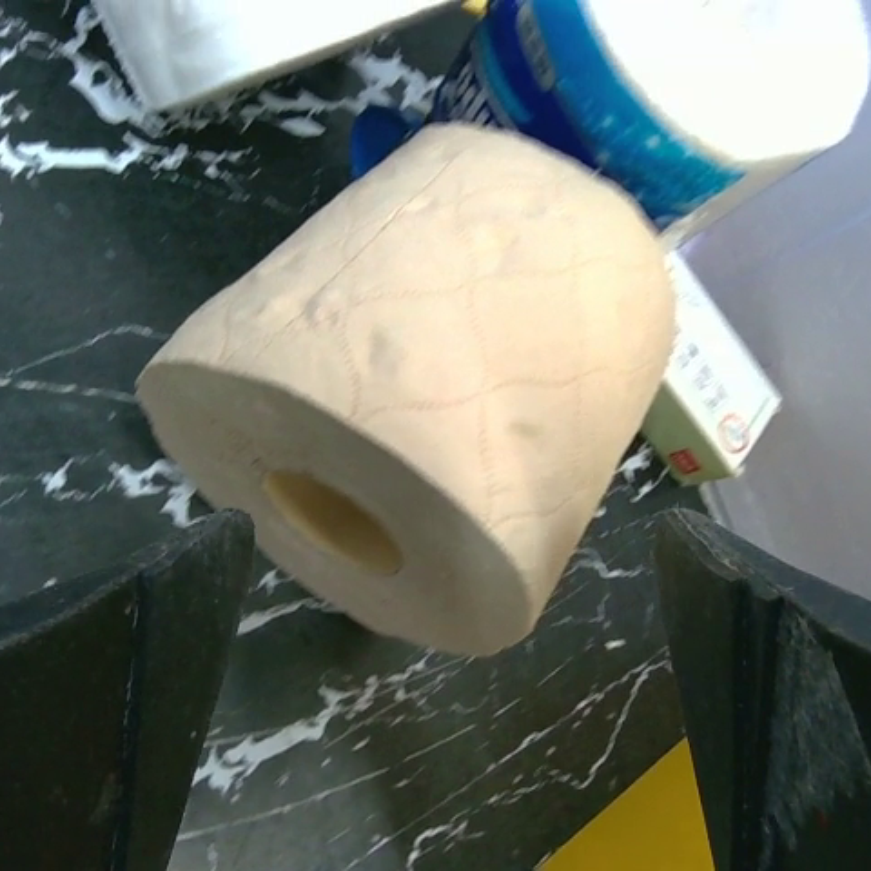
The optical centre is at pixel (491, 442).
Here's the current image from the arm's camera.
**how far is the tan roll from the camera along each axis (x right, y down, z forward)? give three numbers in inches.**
[-0.6, -0.4, 5.6]

